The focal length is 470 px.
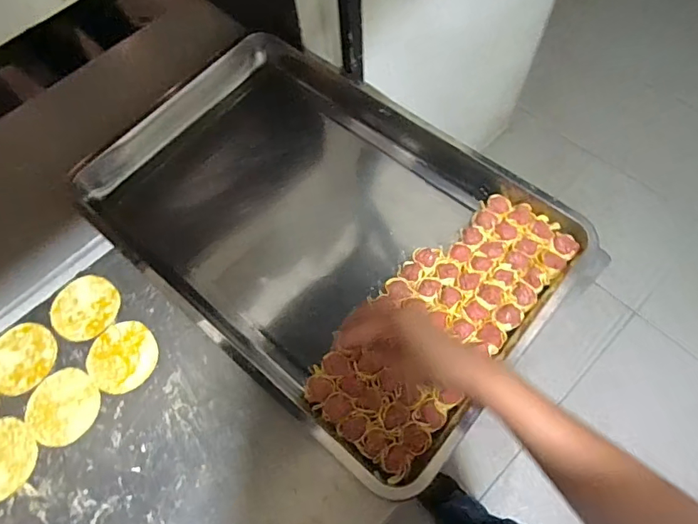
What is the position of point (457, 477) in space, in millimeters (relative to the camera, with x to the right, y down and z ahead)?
(290, 577, 1247)

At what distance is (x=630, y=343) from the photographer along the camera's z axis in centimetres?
136.7

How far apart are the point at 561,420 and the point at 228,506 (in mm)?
349

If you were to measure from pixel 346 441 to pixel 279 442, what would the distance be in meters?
0.08

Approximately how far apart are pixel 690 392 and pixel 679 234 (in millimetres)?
526

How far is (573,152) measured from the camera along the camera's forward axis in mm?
1724

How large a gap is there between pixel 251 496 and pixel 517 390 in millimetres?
307

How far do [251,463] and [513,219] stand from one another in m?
0.42

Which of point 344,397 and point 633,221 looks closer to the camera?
point 344,397

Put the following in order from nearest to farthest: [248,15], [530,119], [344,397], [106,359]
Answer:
[344,397] → [106,359] → [248,15] → [530,119]

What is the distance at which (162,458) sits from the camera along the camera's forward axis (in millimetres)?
519

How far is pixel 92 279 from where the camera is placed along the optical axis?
0.61 metres

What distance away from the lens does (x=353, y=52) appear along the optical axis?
0.67 meters

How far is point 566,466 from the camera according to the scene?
1.173 feet

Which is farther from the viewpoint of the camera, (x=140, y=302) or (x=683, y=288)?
(x=683, y=288)

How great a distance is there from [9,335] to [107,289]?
0.13m

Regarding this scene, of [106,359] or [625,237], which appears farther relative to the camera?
[625,237]

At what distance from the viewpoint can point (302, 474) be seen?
0.51 meters

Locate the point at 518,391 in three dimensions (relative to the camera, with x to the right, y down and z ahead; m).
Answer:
(0.139, 0.106, 0.382)

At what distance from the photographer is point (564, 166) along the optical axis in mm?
1748

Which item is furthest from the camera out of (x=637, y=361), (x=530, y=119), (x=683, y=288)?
(x=530, y=119)

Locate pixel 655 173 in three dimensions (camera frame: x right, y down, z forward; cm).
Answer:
(104.6, -30.1, 159.0)

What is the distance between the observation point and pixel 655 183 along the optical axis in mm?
1597
